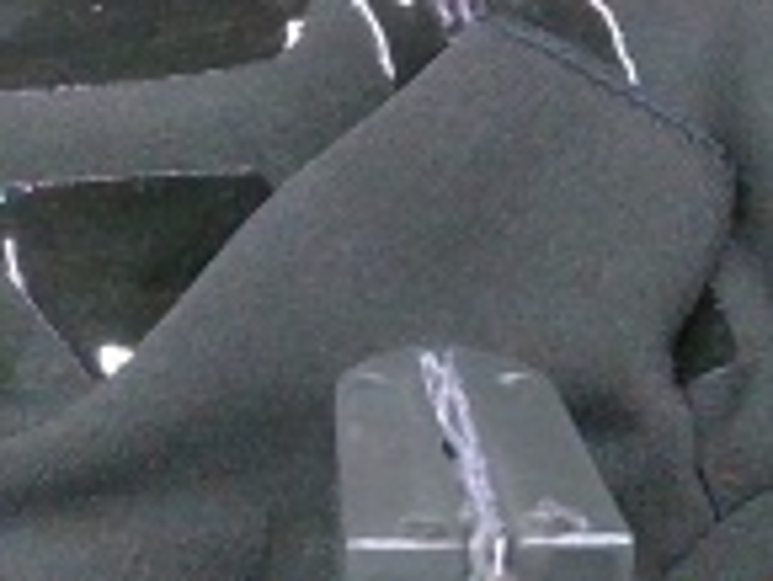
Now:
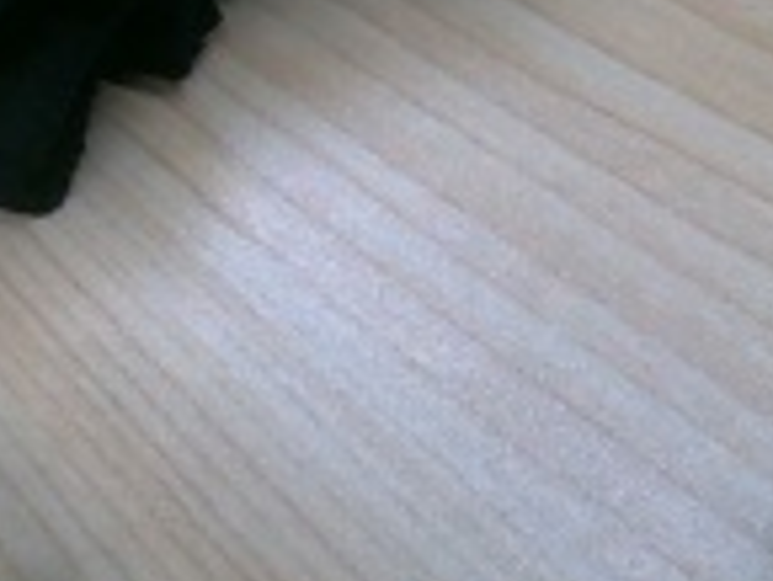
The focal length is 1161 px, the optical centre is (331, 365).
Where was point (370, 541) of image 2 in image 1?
out of view
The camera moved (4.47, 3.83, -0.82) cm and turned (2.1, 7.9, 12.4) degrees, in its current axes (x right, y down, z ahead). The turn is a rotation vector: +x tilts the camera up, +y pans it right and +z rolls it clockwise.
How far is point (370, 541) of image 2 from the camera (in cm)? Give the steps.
Match in image 1: out of view, so can't triangulate
Estimated depth ≈ 10.5 cm
